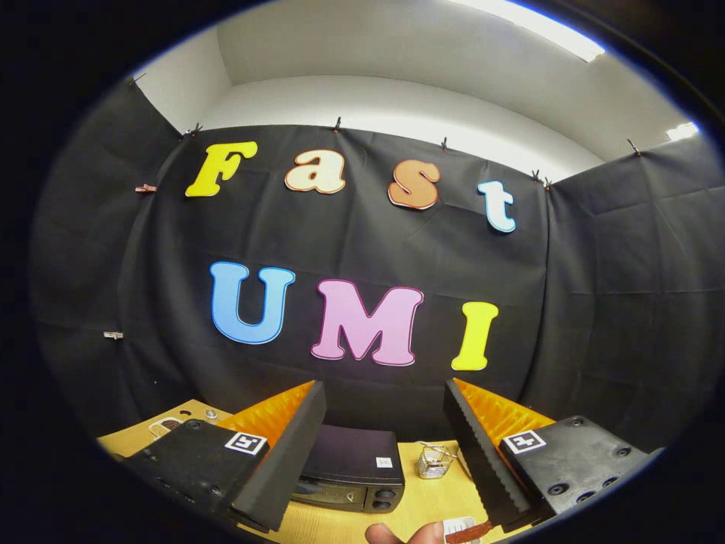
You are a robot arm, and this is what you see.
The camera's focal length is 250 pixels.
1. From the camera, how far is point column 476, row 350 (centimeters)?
80.1 centimeters
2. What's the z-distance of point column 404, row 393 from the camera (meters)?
0.760 meters
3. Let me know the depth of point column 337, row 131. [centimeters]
99.7 centimeters
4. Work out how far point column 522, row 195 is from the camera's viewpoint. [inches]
38.9 inches
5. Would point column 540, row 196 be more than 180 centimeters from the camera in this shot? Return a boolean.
false
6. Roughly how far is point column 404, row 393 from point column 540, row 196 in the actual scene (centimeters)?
125.5 centimeters
